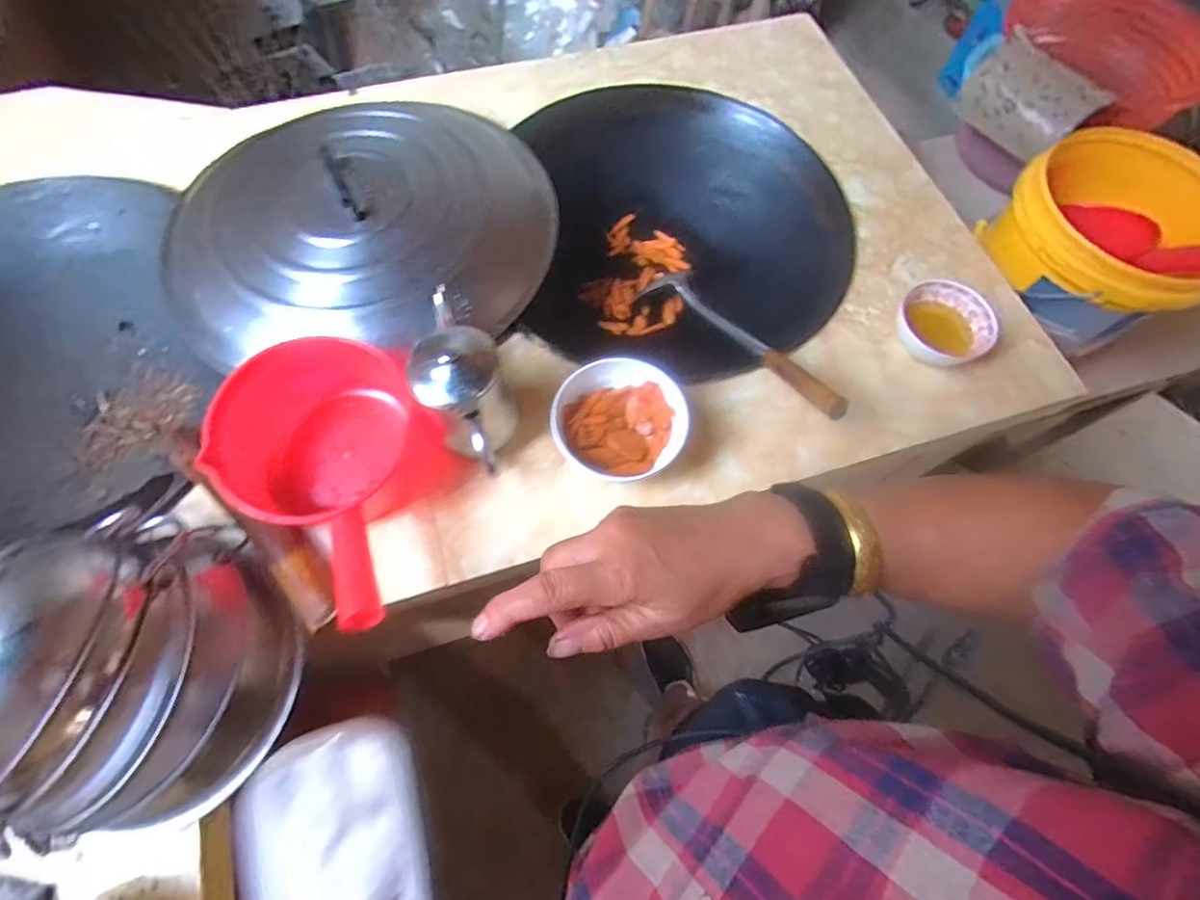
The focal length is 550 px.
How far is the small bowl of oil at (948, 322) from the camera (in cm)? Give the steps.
Opposite edges: (896, 322), (1000, 323)
True span ≈ 12.4 cm
Apparent span = √((1000 − 896)² + (323 − 322)²) = 104 px
Depth = focal length × true span ÷ apparent span = 550 × 12.4 ÷ 104 = 65.6 cm
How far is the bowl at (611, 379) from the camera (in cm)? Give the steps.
Opposite edges: (549, 419), (690, 419)
True span ≈ 15.4 cm
Apparent span = 690 − 549 = 141 px
Depth = focal length × true span ÷ apparent span = 550 × 15.4 ÷ 141 = 60.1 cm
